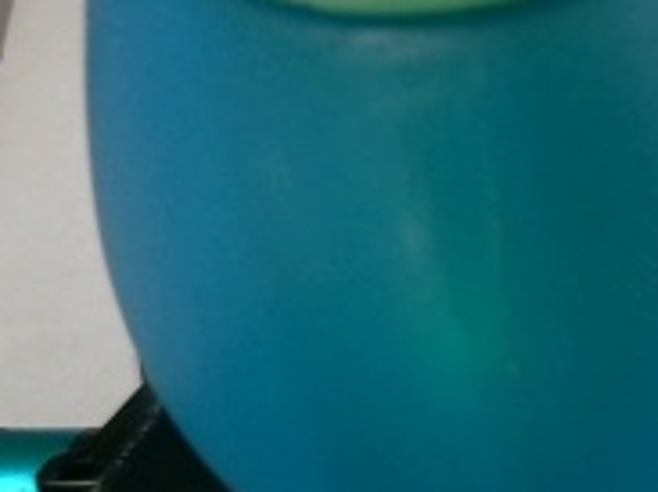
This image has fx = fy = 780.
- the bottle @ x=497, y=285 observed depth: 0.060 m
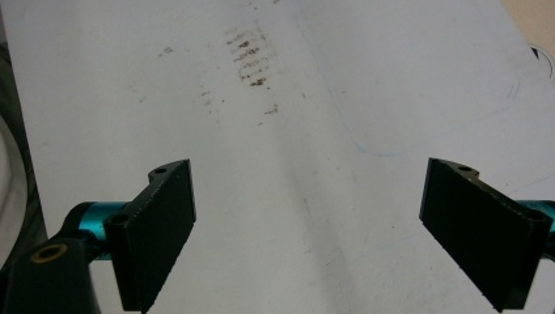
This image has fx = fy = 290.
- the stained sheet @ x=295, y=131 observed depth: 0.275 m
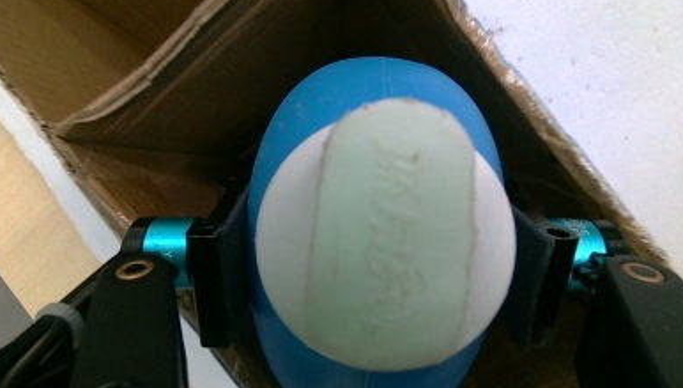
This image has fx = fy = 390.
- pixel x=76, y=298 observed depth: 0.070 m
